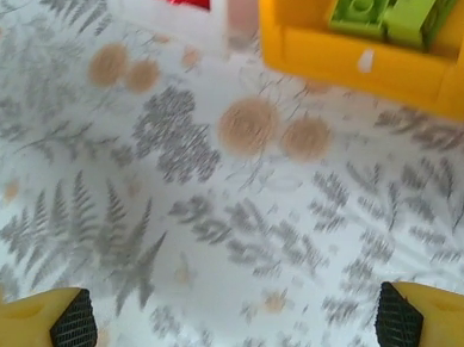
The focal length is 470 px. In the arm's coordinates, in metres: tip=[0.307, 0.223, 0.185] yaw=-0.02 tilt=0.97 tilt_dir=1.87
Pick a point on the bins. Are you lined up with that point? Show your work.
Bins: pixel (370, 61)
Spot straight below the gripper: (376, 334)
Gap right in the image ~ 0.024 m
Gap up in the image ~ 0.129 m
Image right, in the arm's axes = (cos(yaw), sin(yaw)) = (cos(-0.02), sin(-0.02)) = (1.000, -0.020)
Image up, in the arm's axes = (-sin(yaw), cos(yaw)) = (0.020, 1.000)
Move = gap right * image right + gap up * image up = 0.024 * (1.000, -0.020) + 0.129 * (0.020, 1.000) = (0.027, 0.129) m
Goal = tip + move = (0.307, 0.223) + (0.027, 0.129) = (0.334, 0.352) m
Length of the move = sqrt(0.027**2 + 0.129**2) = 0.132 m
Lined up (within 0.02 m)? 0.132 >= 0.02, so no
